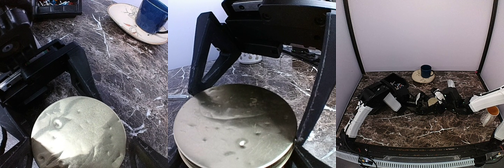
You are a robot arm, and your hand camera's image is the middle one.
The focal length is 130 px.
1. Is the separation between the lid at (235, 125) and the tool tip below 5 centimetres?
yes
